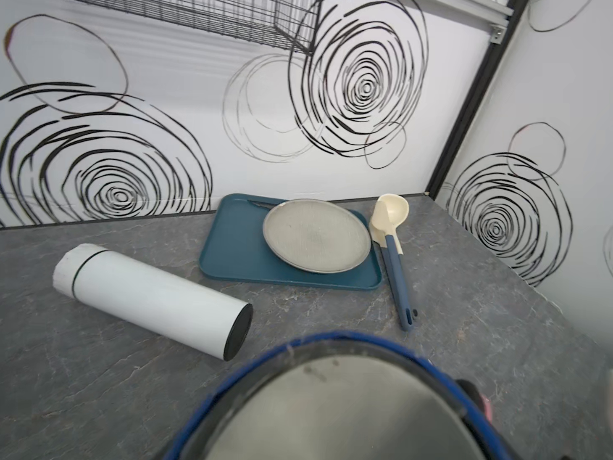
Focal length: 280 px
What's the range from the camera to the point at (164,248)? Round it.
From where the picture was taken, the point at (164,248) is about 0.48 meters away.

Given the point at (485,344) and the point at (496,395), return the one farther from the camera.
In terms of distance to the camera, between the point at (485,344) and the point at (496,395) the larger belongs to the point at (485,344).

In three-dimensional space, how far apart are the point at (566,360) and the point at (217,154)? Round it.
The real-world distance between the point at (566,360) and the point at (217,154) is approximately 0.70 meters.

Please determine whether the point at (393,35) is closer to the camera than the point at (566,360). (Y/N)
N.

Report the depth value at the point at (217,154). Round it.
Measured from the camera, the point at (217,154) is 0.56 meters away.

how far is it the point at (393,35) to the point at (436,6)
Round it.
The distance from the point at (393,35) to the point at (436,6) is 0.10 meters.

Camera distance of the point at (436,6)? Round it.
In this image, the depth of the point at (436,6) is roughly 0.52 meters.

